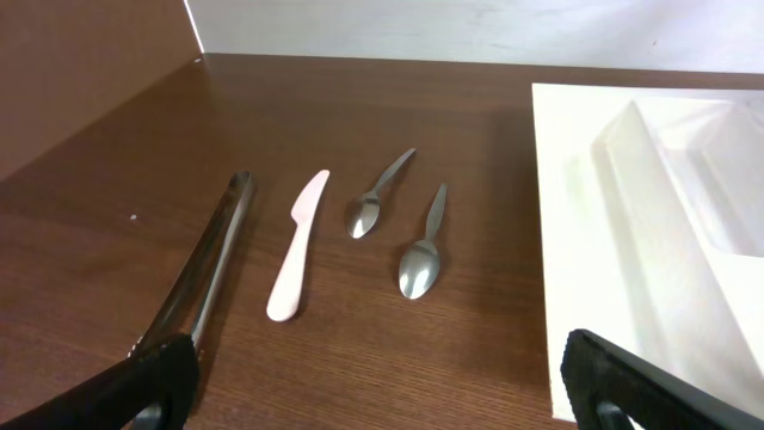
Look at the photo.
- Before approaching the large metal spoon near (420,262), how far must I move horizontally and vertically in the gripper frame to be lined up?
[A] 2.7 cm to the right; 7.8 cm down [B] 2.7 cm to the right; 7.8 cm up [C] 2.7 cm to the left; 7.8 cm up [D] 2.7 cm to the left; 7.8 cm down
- A
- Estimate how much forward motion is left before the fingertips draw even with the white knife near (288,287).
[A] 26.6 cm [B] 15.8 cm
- B
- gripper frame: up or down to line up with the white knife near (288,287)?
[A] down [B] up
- A
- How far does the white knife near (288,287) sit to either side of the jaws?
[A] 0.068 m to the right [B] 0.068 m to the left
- B
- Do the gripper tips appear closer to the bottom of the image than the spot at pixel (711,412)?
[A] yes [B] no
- B
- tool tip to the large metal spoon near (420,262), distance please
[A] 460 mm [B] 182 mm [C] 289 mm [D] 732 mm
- B
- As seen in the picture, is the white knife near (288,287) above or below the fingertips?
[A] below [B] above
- B
